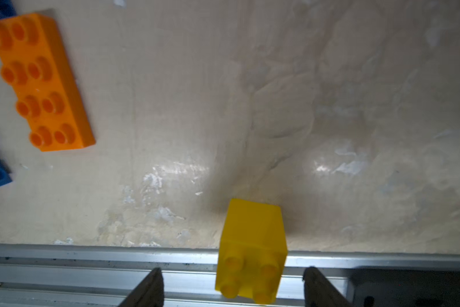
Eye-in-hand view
Prompt: If the yellow lego brick @ (253, 246) and the long orange lego brick @ (25, 37) were packed in a box in reverse order from how the photo shows them, which side would the yellow lego brick @ (253, 246) be on, right or left?
Response: left

Prompt: If a cover slid in from the right edge of the image, would the yellow lego brick @ (253, 246) be hidden before or after the long orange lego brick @ (25, 37)?
Response: before

Prompt: If a printer prints this photo starting from its top edge, which of the yellow lego brick @ (253, 246) or the long orange lego brick @ (25, 37) gets printed first?
Response: the long orange lego brick

